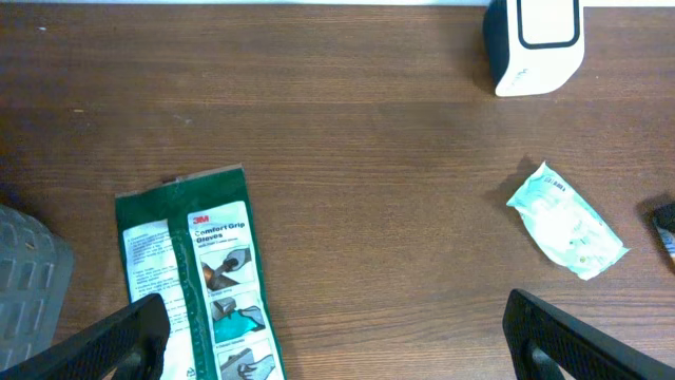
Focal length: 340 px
Tell me the actual length of the wipes pack near column 575, row 238. Use a full sentence.
Answer: Along its longest axis, the wipes pack near column 575, row 238 measures 5.1 inches.
What's the wipes pack near column 575, row 238's width? Use a full sentence.
Answer: The estimated width of the wipes pack near column 575, row 238 is 2.8 inches.
